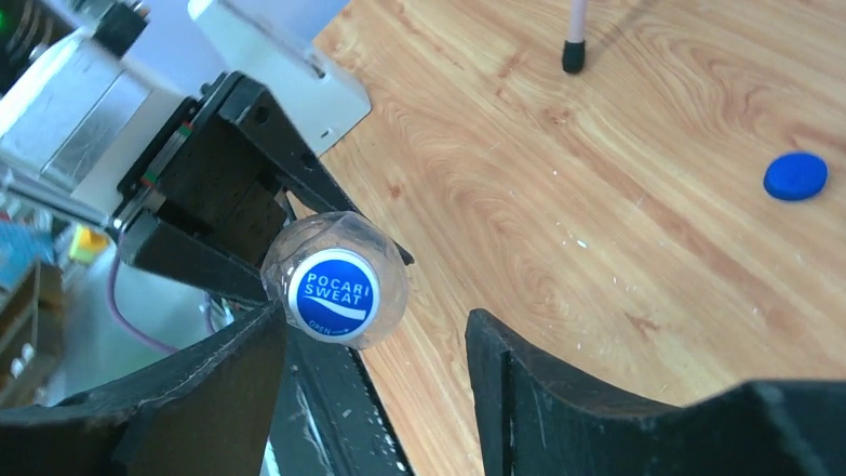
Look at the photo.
Prompt: Need depth of the bottle from the camera. (Unit: m)
Response: 0.146

Prompt: need to line the fingers up with the dark blue round screw cap, which way, left or right?
Response: right

Prompt: With 0.069m more along my pointing direction, would I still be short of the dark blue round screw cap?
Response: yes

Prompt: How far is the bottle displaced sideways from the gripper fingers? (Unit: m) Use signs: + is left.
Response: 0.013

